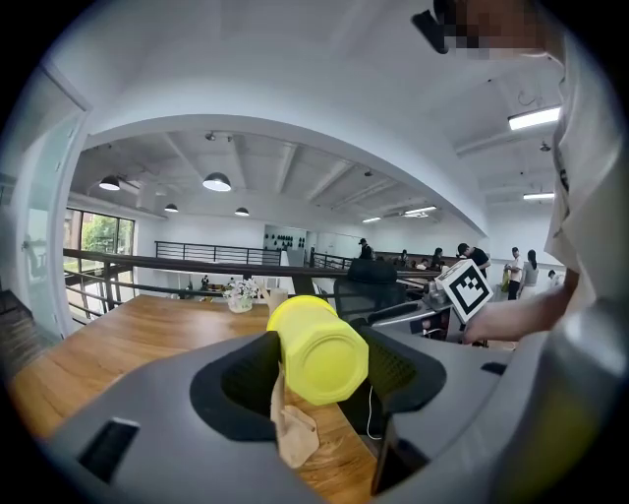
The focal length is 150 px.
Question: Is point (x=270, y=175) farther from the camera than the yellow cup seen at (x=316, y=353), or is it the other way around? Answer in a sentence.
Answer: In terms of distance to the camera, between point (x=270, y=175) and the yellow cup seen at (x=316, y=353) the larger belongs to point (x=270, y=175).

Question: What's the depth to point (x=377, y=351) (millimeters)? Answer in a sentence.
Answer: Along the camera's viewing axis, point (x=377, y=351) is 87 mm out.

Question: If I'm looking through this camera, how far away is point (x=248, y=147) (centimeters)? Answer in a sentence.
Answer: In this image, the depth of point (x=248, y=147) is roughly 328.1 cm.

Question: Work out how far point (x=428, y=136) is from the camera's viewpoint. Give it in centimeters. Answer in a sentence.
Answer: From where the picture was taken, point (x=428, y=136) is about 165.2 cm away.

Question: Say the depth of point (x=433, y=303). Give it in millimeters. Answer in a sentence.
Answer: Point (x=433, y=303) lies at roughly 190 mm from the camera.

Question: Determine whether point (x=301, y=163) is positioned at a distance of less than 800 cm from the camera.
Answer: yep

